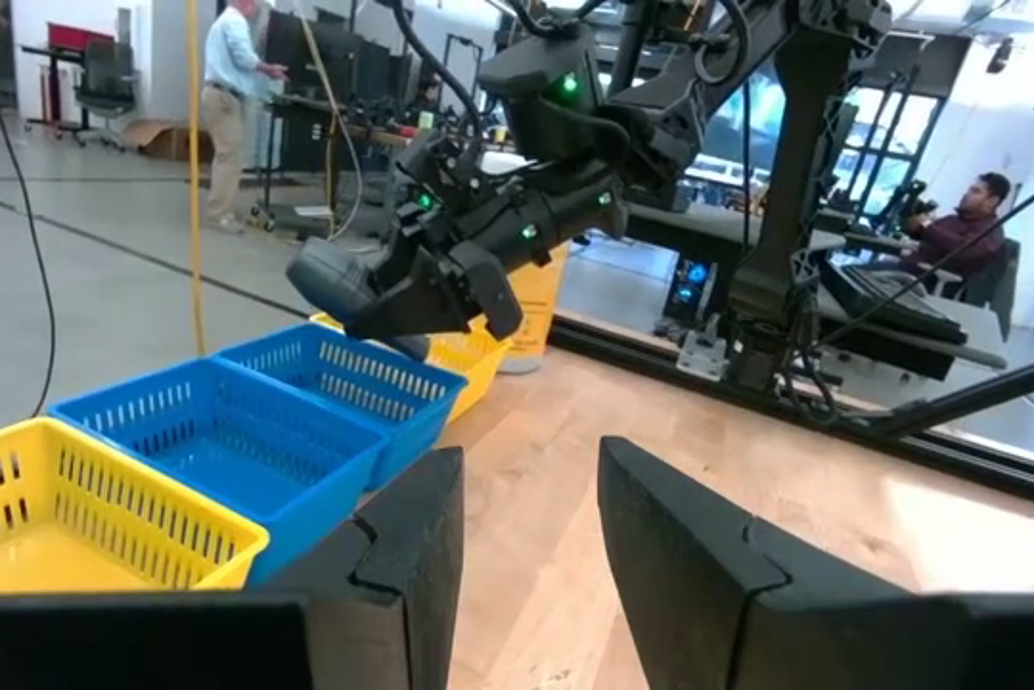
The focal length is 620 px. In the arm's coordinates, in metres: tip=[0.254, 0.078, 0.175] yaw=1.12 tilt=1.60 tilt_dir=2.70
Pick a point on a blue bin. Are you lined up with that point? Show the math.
Blue bin: pixel (242, 437)
Going straight down, the gripper lands: below the picture
Gap right in the picture ≈ -0.139 m
Gap up in the picture ≈ 0.284 m
Picture right, in the arm's axes = (cos(yaw), sin(yaw)) = (cos(1.12), sin(1.12)) = (0.436, 0.900)
Picture up, in the arm's axes = (-sin(yaw), cos(yaw)) = (-0.900, 0.436)
Move = gap right × picture right + gap up × picture up = -0.139 × (0.436, 0.900) + 0.284 × (-0.900, 0.436) = (-0.316, -0.001) m
Goal = tip + move = (0.254, 0.078) + (-0.316, -0.001) = (-0.062, 0.077) m
Length of the move = √((-0.316)² + (-0.001)²) = 0.316 m
Lined up (within 0.02 m)? 0.316 ≥ 0.02, so no
